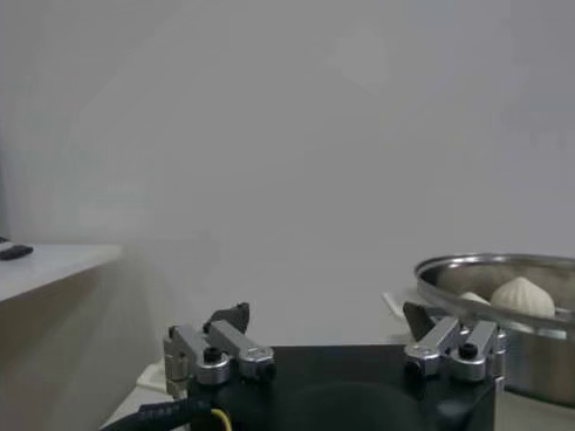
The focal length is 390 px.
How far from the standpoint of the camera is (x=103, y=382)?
0.758 metres

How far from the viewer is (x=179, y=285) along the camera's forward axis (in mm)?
727

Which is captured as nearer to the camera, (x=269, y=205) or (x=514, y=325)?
(x=514, y=325)

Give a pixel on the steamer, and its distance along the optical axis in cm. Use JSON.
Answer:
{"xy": [562, 351], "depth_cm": 28.9}

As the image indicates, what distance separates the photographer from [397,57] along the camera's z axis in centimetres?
66.0

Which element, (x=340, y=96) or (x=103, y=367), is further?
(x=103, y=367)

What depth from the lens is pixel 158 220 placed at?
717mm

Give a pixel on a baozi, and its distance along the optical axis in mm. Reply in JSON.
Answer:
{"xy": [521, 295], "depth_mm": 425}

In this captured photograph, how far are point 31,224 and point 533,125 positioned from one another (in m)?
0.924

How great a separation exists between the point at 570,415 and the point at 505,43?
23.28 inches

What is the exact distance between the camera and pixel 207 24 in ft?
2.224

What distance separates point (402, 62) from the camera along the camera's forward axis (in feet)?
2.164

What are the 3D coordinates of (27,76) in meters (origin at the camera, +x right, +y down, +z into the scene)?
(-0.464, -0.247, 0.710)

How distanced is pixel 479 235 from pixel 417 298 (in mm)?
331

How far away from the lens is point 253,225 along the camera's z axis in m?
0.706

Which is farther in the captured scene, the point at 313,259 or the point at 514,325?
the point at 313,259

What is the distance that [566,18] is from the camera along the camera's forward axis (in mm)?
633

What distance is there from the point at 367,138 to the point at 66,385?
0.743 m

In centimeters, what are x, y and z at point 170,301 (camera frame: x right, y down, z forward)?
(-21.9, 16.2, 73.2)
